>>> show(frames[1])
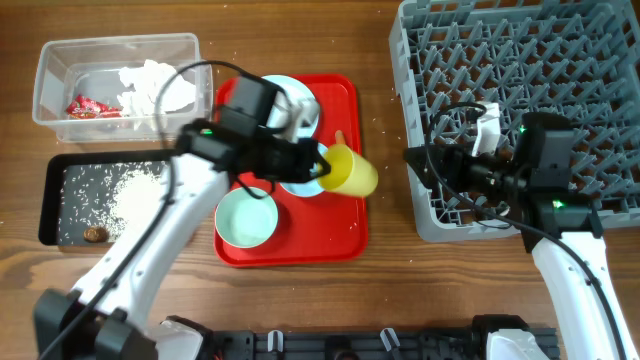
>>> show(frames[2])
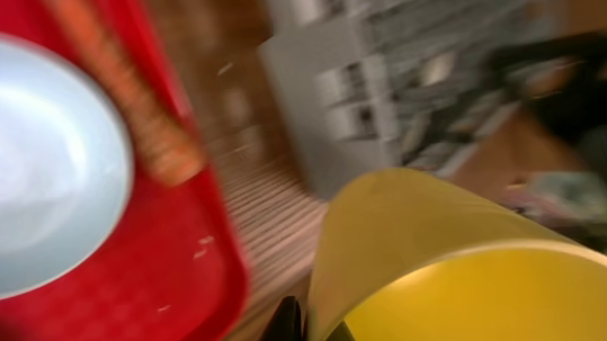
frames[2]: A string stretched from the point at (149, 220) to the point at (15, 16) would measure 5.5 inches.
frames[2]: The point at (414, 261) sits 2.7 inches from the camera.
